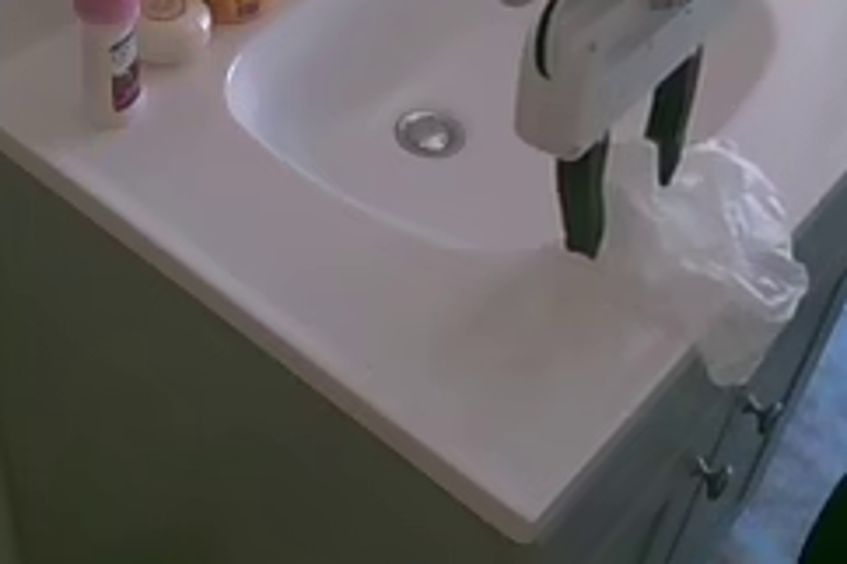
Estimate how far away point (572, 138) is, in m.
0.692
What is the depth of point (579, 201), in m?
0.772
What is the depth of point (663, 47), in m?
0.750
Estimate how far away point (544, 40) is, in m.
0.665
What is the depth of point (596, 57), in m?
0.682
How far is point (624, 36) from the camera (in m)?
0.709
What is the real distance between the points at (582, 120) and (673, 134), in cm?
15.4
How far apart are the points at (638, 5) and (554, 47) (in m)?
0.059
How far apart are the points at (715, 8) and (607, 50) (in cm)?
12.7
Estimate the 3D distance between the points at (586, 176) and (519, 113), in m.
0.074
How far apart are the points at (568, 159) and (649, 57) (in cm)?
7.1
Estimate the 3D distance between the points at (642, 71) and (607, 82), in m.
0.040
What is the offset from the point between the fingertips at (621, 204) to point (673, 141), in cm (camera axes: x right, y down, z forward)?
3.3, -3.8, 0.7
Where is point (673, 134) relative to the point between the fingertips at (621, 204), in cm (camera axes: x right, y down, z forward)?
3.2, -4.2, 0.5
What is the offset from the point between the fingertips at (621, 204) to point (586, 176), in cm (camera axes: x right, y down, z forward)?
-2.6, -1.9, -7.3
